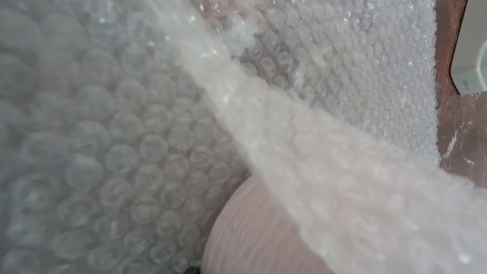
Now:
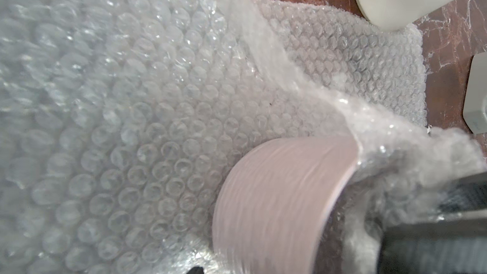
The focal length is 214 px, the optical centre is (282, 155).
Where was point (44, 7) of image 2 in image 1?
out of view
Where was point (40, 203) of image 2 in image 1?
out of view
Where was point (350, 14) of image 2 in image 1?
out of view
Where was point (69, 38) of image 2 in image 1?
out of view
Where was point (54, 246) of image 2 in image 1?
out of view
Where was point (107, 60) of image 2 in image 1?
out of view
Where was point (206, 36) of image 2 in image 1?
out of view
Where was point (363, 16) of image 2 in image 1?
out of view
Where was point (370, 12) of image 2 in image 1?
out of view
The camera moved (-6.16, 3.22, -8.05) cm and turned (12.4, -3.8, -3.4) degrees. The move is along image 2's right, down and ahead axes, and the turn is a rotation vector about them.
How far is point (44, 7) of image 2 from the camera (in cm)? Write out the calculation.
Match in image 1: out of view, so can't triangulate
Estimated depth ≈ 9.7 cm
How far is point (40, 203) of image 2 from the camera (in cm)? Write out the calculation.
Match in image 1: out of view, so can't triangulate
Estimated depth ≈ 9.5 cm
